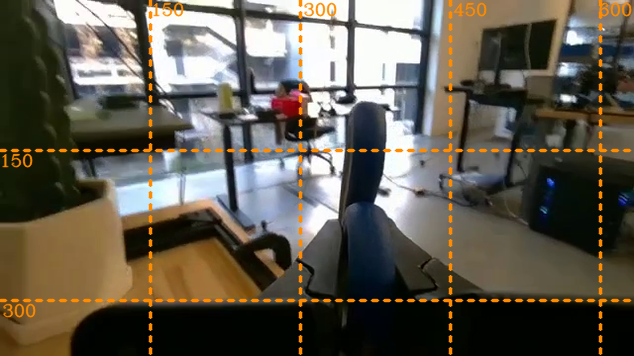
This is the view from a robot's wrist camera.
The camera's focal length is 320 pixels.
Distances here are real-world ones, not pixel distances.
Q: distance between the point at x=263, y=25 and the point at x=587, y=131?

10.8 feet

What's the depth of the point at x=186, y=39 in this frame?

10.3 feet

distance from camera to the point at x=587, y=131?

9.3 feet

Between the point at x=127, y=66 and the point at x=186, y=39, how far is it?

2.0 feet

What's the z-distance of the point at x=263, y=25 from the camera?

11.4 feet

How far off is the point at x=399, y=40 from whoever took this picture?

14.5 feet

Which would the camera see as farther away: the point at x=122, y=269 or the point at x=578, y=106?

The point at x=578, y=106

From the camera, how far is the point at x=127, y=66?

9.5 feet

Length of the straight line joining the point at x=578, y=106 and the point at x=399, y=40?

8.0 feet

